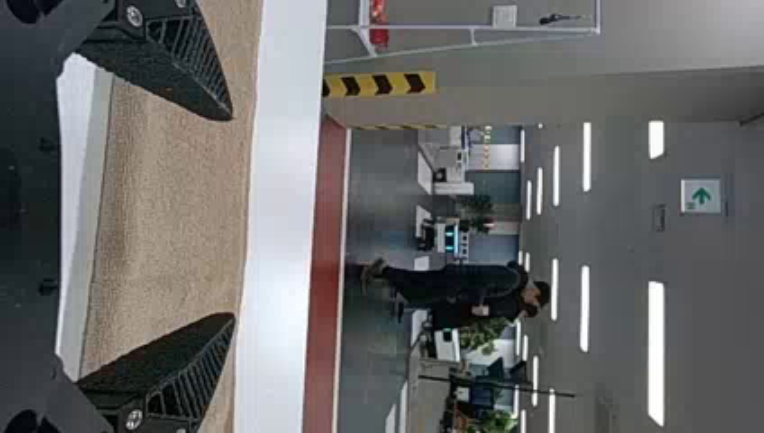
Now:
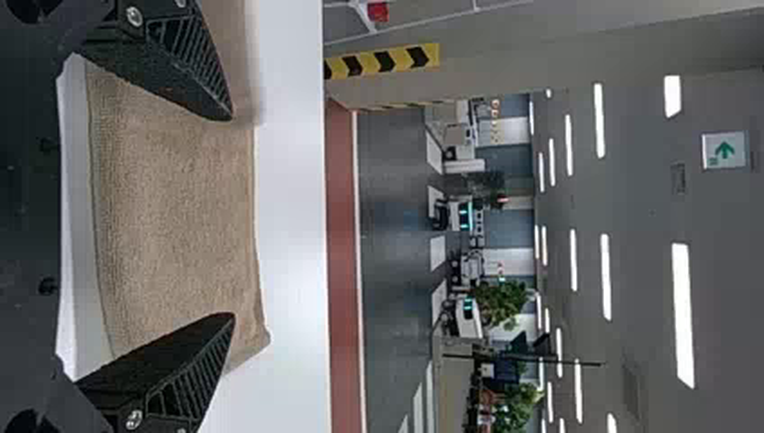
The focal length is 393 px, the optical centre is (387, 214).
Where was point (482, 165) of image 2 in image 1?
[471, 188]
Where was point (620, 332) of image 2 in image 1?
[595, 364]
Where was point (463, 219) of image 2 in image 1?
[449, 240]
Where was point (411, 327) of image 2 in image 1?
[389, 345]
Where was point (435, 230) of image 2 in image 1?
[420, 249]
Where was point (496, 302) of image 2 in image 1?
[476, 326]
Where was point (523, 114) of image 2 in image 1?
[515, 142]
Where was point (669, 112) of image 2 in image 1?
[652, 154]
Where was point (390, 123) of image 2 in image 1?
[383, 142]
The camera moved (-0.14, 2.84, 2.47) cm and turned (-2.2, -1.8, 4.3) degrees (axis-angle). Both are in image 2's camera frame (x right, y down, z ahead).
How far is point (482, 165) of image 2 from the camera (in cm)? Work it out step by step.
Same point in image 1: (471, 188)
Lens distortion: small
Without the rotation = (471, 188) rotated by (2.2, 1.8, -4.3) degrees = (482, 166)
Parallax in y = 166 - 165 = 1 px, too small to triangulate
Estimated depth ~ 898.6 cm
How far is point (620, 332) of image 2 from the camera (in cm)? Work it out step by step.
Same point in image 1: (595, 364)
Lens distortion: small
Without the rotation = (595, 364) rotated by (2.2, 1.8, -4.3) degrees = (618, 333)
Parallax in x = 618 - 620 = -2 px, too small to triangulate
Estimated depth ~ 528.1 cm
